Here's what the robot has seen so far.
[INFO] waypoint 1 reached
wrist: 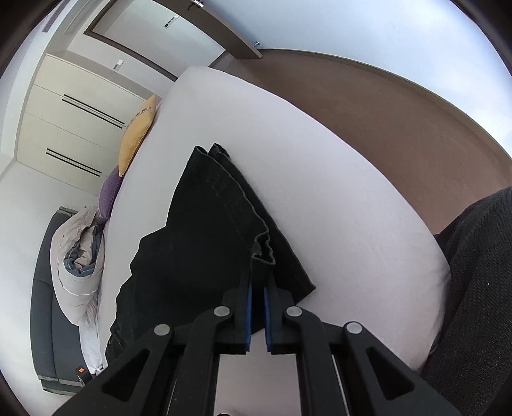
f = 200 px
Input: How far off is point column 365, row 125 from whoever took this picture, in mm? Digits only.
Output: 718
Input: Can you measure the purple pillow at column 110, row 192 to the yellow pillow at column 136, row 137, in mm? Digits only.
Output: 386
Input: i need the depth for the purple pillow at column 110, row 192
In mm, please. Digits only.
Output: 971
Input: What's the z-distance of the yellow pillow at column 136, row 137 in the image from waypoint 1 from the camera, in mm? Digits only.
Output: 887
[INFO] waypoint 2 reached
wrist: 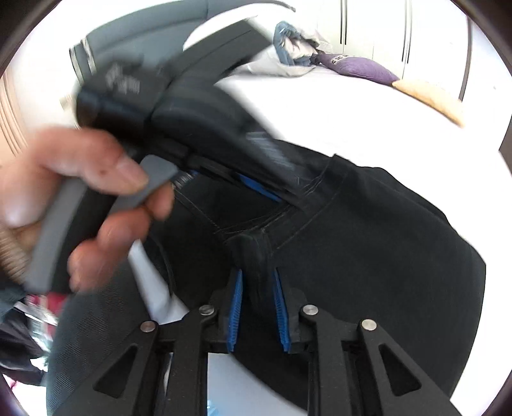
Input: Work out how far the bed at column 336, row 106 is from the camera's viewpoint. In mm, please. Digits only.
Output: 445
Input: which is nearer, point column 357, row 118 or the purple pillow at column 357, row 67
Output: point column 357, row 118
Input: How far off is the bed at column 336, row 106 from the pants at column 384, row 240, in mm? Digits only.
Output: 443
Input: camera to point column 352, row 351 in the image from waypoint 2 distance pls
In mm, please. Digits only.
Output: 62
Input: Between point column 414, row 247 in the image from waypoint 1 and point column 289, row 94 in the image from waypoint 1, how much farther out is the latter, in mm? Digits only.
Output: 1040
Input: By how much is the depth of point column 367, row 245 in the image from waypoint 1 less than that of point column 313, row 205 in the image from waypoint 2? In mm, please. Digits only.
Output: 90
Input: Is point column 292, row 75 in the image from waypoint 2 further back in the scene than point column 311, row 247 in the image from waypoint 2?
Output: yep
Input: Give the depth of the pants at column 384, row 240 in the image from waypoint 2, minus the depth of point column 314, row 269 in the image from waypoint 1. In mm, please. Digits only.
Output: 39
